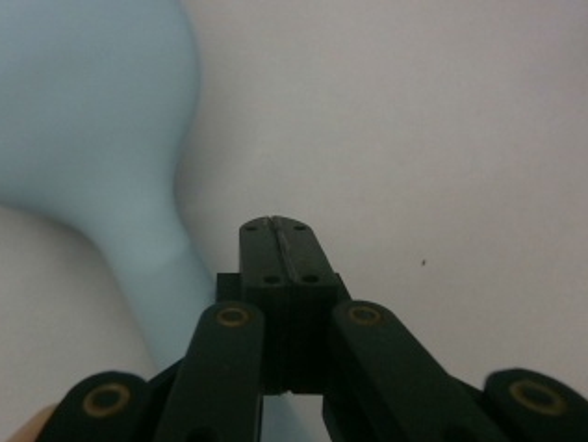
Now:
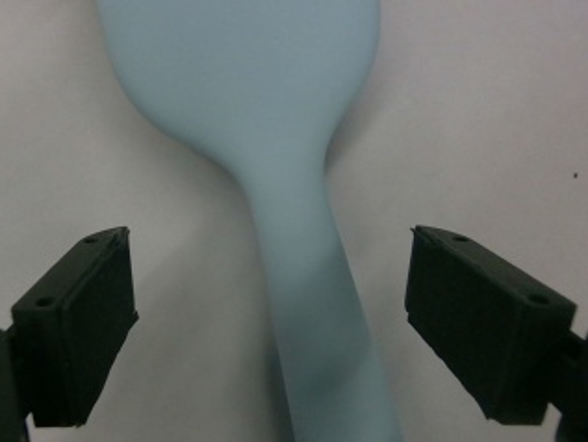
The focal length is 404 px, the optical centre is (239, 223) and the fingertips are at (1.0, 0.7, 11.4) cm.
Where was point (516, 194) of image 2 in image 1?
[367, 276]
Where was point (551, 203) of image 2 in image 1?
[401, 289]
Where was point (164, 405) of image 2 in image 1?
out of view
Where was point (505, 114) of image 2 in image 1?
[360, 196]
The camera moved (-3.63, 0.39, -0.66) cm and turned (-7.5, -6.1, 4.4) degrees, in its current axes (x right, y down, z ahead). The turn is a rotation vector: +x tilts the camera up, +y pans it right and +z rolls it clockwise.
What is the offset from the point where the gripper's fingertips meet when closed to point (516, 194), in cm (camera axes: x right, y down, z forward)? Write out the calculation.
Same point in image 1: (367, 276)
Lens distortion: small
With the camera's turn undone = (367, 276) rotated by (7.5, 6.1, -4.4) degrees = (417, 212)
Parallax in x = 417 − 516 = -99 px
Pixels from centre = 417 − 239 = 178 px
Depth = (focal length × move right − pixels from centre × move ahead) / parallax = (404 × (-3.63) − 178 × (-0.66)) / (-99) = (-1466.52 − (-117.48)) / (-99) = -1349.04 / (-99) = 13.6 cm
Right of the camera = (x − centre x) × depth / focal length = (516 − 239) × 13.6 / 404 = 9.3 cm
Down from the camera = (y − centre y) × depth / focal length = (194 − 223) × 13.6 / 404 = -1.0 cm
Offset = (right, down, depth) − fingertips = (9.3, -1.0, 13.6) − (1.0, 0.7, 11.4) = (8.3, -1.7, 2.2) cm
Is that point where the fingertips would close? no
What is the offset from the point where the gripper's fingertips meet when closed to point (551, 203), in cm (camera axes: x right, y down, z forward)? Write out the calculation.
Same point in image 1: (401, 289)
Lens distortion: small
With the camera's turn undone = (401, 289) rotated by (7.5, 6.1, -4.4) degrees = (454, 223)
Parallax in x = 454 − 551 = -97 px
Pixels from centre = 454 − 239 = 215 px
Depth = (focal length × move right − pixels from centre × move ahead) / parallax = (404 × (-3.63) − 215 × (-0.66)) / (-97) = (-1466.52 − (-141.9)) / (-97) = -1324.62 / (-97) = 13.7 cm
Right of the camera = (x − centre x) × depth / focal length = (551 − 239) × 13.7 / 404 = 10.6 cm
Down from the camera = (y − centre y) × depth / focal length = (203 − 223) × 13.7 / 404 = -0.7 cm
Offset = (right, down, depth) − fingertips = (10.6, -0.7, 13.7) − (1.0, 0.7, 11.4) = (9.6, -1.4, 2.3) cm
Is that point where the fingertips would close? no
